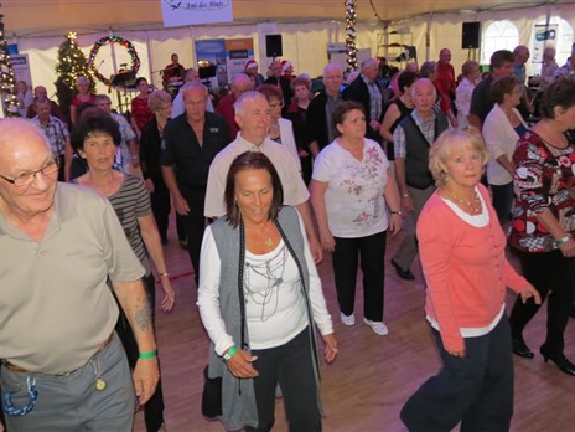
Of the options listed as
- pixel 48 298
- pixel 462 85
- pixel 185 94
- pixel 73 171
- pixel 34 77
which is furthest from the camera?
pixel 34 77

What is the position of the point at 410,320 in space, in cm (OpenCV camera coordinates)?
(97, 82, 444)

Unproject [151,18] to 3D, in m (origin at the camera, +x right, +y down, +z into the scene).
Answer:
(-3.46, -5.03, 14.19)

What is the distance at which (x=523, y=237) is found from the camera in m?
3.24

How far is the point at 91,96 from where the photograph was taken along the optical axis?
30.0ft

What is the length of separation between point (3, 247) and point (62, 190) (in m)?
0.29

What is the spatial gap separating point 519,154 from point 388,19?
16.4 m

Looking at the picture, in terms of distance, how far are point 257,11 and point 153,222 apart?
1341cm

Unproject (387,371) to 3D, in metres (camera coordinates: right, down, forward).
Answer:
(0.66, 1.02, 3.72)

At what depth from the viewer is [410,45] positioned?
1813cm

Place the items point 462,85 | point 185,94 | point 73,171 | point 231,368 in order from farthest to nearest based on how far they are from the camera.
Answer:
point 462,85 > point 185,94 > point 73,171 > point 231,368

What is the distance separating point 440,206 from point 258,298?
0.87 meters

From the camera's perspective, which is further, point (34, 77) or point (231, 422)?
point (34, 77)

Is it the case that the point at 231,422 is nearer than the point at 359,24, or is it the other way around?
the point at 231,422

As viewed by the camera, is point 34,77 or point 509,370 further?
point 34,77

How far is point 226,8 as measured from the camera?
8615mm

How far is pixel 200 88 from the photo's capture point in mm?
4511

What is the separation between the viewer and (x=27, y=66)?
1236 cm

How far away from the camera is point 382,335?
4.21m

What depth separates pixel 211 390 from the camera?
2578mm

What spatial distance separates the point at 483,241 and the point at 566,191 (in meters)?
1.13

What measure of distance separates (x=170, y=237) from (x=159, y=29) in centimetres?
933

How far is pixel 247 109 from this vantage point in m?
3.55
